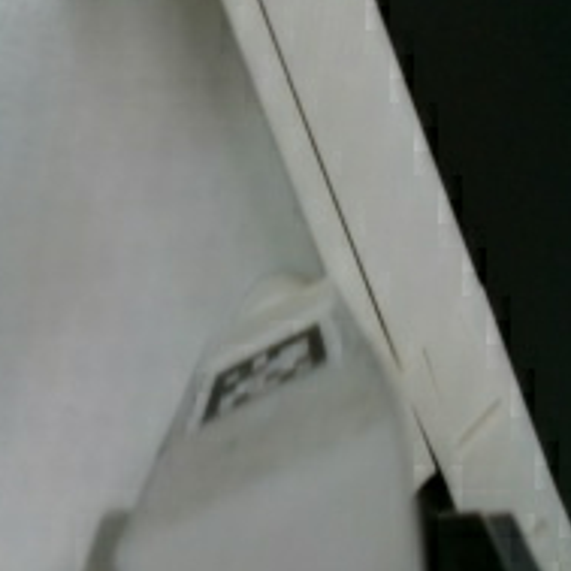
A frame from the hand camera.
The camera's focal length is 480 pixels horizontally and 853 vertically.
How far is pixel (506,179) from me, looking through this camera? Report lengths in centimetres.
13.5 centimetres
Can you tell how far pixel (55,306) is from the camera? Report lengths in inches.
5.7 inches
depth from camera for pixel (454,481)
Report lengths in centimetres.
11.3 centimetres
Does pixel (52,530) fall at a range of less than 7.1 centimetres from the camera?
nope
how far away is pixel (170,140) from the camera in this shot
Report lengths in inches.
5.4 inches
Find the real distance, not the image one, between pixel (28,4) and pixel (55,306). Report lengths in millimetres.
50 millimetres
